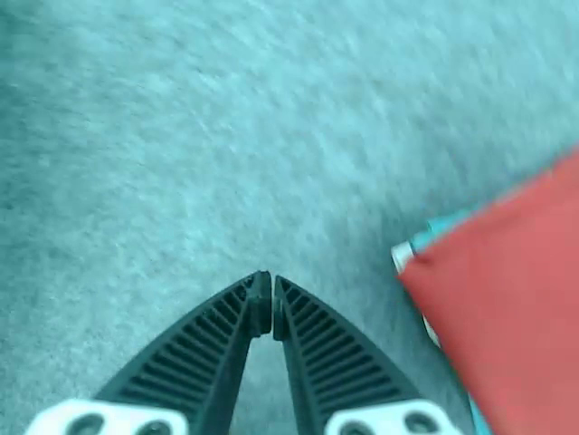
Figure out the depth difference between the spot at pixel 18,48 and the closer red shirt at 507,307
Depth difference is 3.7 centimeters.
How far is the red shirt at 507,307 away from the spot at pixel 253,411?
About 15.6 centimeters.
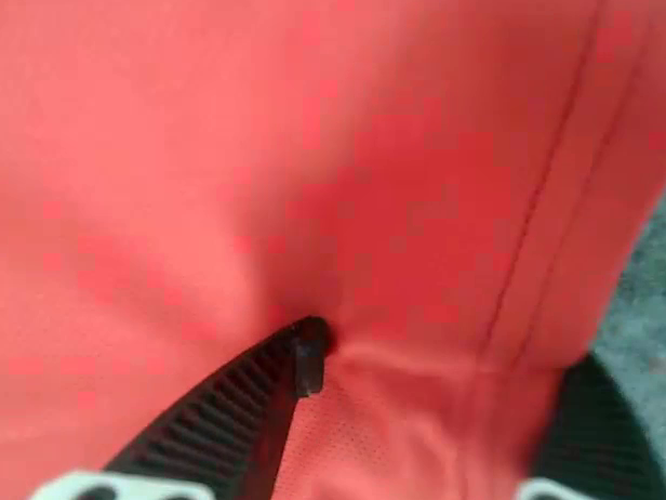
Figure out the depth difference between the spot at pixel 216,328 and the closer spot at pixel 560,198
Depth difference is 3.3 centimeters.
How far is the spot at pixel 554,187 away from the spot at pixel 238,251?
About 7.7 centimeters.
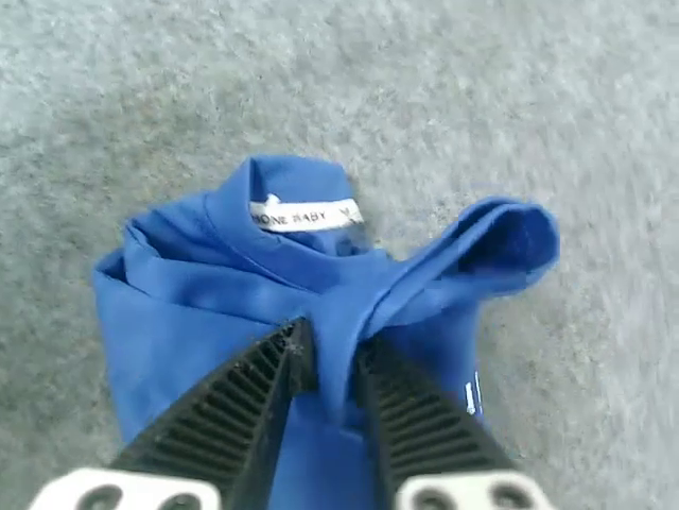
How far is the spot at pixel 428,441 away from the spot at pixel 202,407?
About 4.3 centimeters.
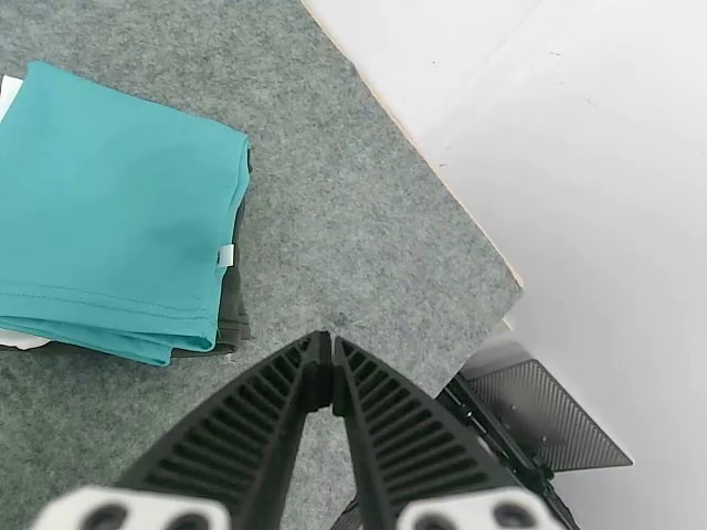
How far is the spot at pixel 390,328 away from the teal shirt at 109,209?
About 23.6 centimeters.
